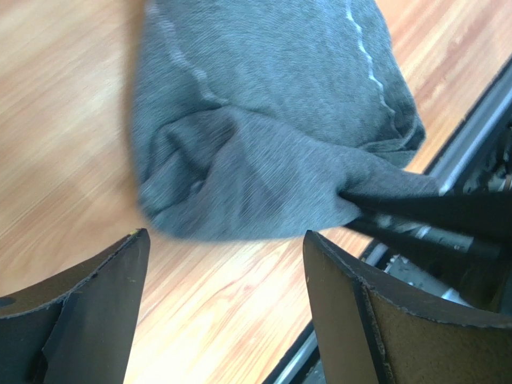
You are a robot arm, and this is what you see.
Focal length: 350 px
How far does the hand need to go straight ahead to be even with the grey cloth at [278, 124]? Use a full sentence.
Ignoring sideways offset, the grey cloth at [278, 124] is ahead of the fingertips along the approach axis by 7.1 centimeters.
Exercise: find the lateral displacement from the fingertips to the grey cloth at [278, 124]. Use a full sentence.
The side offset from the fingertips to the grey cloth at [278, 124] works out to 2.8 centimeters to the right.
